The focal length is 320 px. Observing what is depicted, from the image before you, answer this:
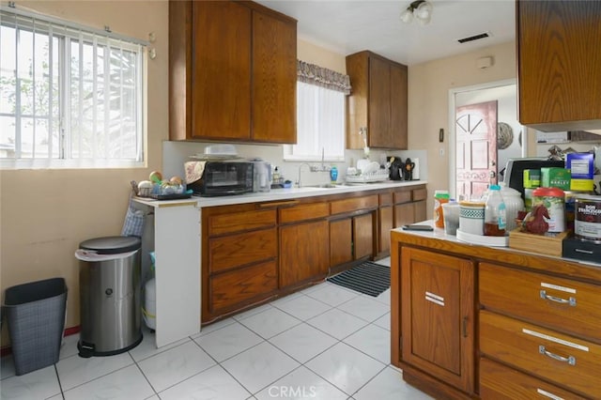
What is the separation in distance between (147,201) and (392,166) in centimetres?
356

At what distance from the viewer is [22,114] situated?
2.01 m

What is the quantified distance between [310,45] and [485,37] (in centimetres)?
204

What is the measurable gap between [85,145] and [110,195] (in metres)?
0.39

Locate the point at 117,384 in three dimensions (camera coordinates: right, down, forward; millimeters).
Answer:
(-978, 988, 1727)

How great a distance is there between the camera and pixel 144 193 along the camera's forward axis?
7.73 feet

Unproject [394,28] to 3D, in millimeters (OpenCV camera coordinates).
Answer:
(1015, -1843, 3469)

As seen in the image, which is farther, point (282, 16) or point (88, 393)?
point (282, 16)

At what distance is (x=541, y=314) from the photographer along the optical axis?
1.20 metres

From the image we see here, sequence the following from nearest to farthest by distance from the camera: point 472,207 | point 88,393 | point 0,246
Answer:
point 472,207 < point 88,393 < point 0,246

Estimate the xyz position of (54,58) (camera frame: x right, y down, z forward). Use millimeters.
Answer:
(-1622, -934, 2131)

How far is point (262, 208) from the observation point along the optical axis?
2.62 metres

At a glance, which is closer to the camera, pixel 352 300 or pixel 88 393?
pixel 88 393

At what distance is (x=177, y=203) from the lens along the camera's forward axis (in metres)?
2.13

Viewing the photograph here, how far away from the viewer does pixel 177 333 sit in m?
2.16

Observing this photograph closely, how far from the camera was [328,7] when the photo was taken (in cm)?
300

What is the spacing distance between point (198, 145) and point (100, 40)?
3.28 feet

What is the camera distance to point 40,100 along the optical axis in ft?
6.80

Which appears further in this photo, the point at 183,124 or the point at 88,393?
the point at 183,124

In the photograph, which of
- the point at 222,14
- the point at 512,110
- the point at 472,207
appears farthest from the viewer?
the point at 512,110

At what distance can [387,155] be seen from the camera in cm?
493

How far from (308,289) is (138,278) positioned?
1.50 meters

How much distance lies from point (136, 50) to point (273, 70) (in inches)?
44.9
